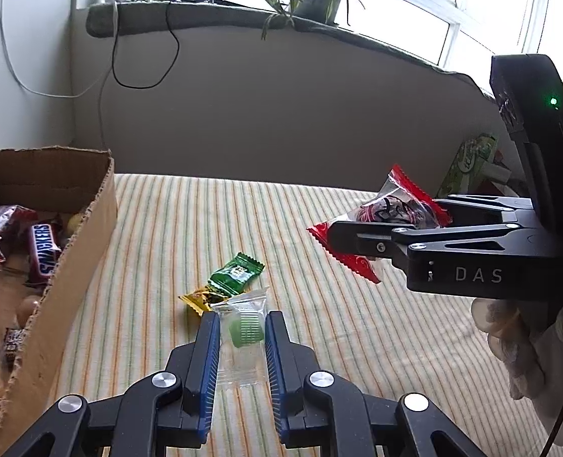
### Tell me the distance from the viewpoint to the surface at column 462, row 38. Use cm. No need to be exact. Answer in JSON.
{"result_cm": 132}

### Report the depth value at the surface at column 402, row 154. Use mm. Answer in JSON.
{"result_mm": 818}

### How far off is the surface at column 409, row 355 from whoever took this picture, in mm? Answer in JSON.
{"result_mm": 211}

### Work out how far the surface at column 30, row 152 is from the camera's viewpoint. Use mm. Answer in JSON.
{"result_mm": 201}

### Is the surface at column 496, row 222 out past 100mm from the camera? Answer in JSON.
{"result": true}

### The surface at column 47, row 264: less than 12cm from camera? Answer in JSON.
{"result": false}

